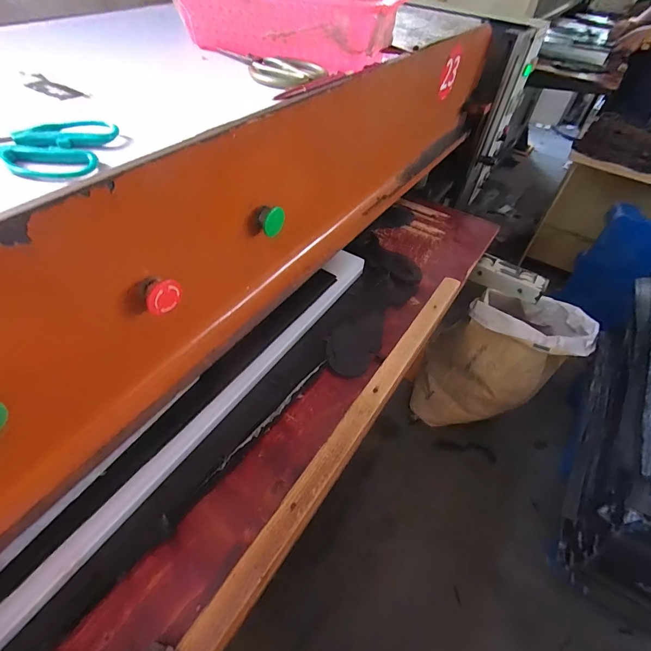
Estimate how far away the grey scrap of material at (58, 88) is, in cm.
42.1
